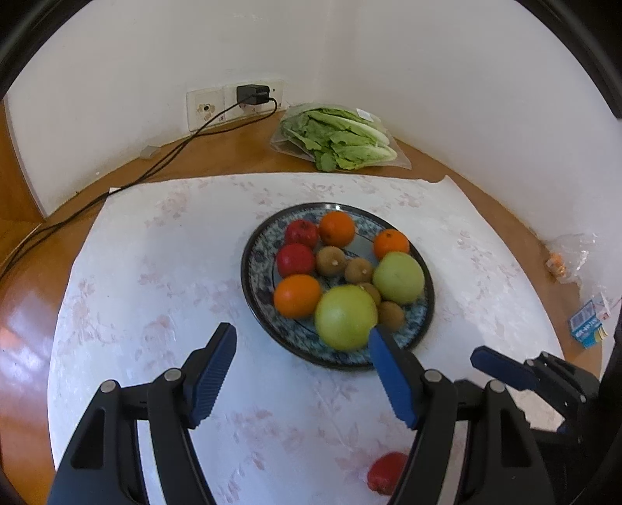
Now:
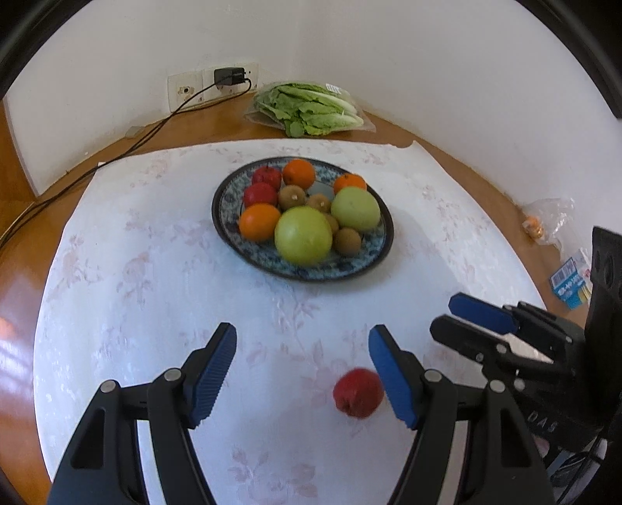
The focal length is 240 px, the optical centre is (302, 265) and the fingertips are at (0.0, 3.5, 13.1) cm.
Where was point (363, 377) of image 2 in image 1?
[397, 464]
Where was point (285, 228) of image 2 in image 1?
[329, 313]
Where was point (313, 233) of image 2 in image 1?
[359, 320]
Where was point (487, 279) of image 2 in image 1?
[514, 336]
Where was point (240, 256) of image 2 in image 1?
[275, 336]
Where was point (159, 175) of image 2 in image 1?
[177, 214]
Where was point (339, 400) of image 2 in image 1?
[372, 482]
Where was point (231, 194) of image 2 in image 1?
[261, 251]
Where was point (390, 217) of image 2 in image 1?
[431, 281]
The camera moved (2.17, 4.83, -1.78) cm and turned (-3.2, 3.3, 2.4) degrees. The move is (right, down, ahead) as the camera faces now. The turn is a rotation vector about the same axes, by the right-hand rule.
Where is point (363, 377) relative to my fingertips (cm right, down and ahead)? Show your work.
In image 1: (397, 464)
Lens distortion: too large to triangulate
Estimated depth ~ 12.9 cm
Right of the camera ~ 3.6 cm
Down from the camera ~ 6.7 cm
From the fingertips = (right, down, depth) - fingertips = (3.6, 6.7, 12.9) - (0.0, 3.5, 13.1) = (3.6, 3.2, -0.2) cm
Between the fingers? no
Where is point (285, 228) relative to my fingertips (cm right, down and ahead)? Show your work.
In image 1: (329, 313)
Lens distortion: small
With the camera's turn undone = (329, 313) rotated by (3.2, -3.3, -2.4) degrees = (317, 298)
Disparity in y = 298 - 228 = 70 px
Pixels from centre = 298 - 265 = 33 px
Depth = (focal length * move down - pixels from centre * move ahead) / disparity = (240 * 4.83 - 33 * (-1.78)) / 70 = (1159.2 - (-58.74)) / 70 = 1217.94 / 70 = 17.4 cm
Right of the camera = (x - centre x) * depth / focal length = (285 - 302) * 17.4 / 240 = -1.2 cm
Down from the camera = (y - centre y) * depth / focal length = (228 - 265) * 17.4 / 240 = -2.7 cm
From the fingertips = (right, down, depth) - fingertips = (-1.2, -2.7, 17.4) - (0.0, 3.5, 13.1) = (-1.2, -6.2, 4.3) cm
Between the fingers? no
